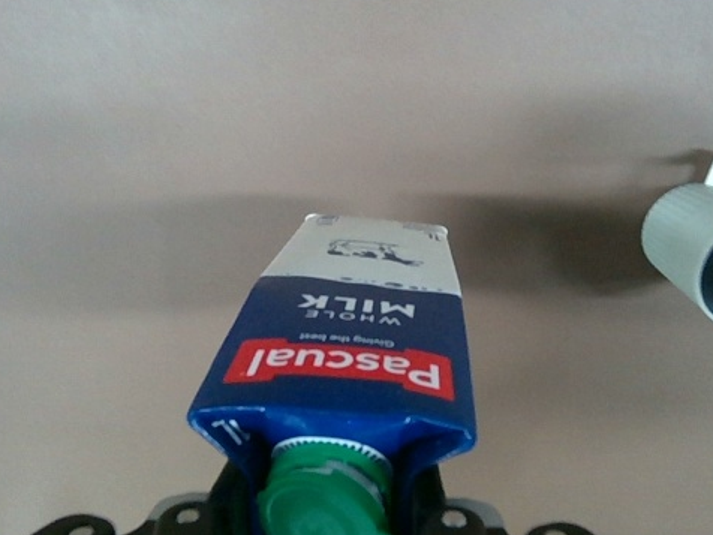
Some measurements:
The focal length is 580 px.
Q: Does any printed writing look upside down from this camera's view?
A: Yes, it does.
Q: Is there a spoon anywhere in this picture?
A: No, there isn't.
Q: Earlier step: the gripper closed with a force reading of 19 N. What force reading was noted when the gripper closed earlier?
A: 19 N
Q: is the point at column 595, row 337 behind the milk @ column 346, row 364 depth-wise
Write 1 for yes and 0 for no.
A: 1
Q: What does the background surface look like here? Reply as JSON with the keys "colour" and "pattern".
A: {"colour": "beige", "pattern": "plain"}
